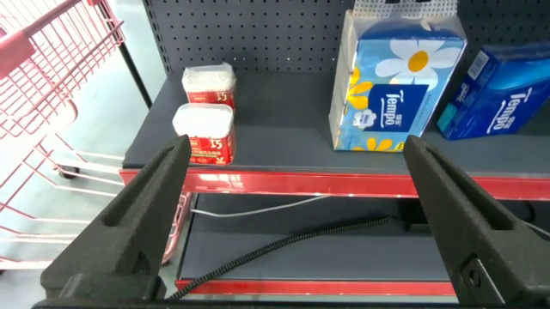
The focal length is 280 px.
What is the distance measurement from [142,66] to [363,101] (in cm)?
169.5

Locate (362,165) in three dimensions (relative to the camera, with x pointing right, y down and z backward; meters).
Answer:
(0.149, 0.018, -0.484)

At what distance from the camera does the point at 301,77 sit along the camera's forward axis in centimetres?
68.0

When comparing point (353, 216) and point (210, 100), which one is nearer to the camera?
point (210, 100)

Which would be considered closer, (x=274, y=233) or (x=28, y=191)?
(x=274, y=233)

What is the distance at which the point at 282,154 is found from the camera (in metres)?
0.503

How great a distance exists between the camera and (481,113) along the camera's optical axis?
490mm

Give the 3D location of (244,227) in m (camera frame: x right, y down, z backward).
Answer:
(-0.092, 0.224, -0.875)

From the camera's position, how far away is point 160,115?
23.20 inches

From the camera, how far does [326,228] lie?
865mm

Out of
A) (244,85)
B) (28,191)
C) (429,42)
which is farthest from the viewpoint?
(28,191)

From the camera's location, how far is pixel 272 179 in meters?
0.481

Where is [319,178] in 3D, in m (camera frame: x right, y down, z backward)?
(0.075, 0.040, -0.477)

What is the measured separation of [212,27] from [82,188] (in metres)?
0.850

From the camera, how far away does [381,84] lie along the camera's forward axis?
1.317 ft

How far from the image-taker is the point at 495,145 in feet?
1.737

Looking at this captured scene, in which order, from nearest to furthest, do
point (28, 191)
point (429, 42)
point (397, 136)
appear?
point (429, 42) < point (397, 136) < point (28, 191)

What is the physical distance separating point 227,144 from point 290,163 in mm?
111

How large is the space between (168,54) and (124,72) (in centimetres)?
111.6

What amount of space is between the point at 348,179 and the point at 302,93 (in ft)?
0.802

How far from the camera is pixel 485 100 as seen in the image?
1.533 ft

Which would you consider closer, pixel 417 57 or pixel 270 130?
pixel 417 57

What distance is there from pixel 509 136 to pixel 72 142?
1511mm
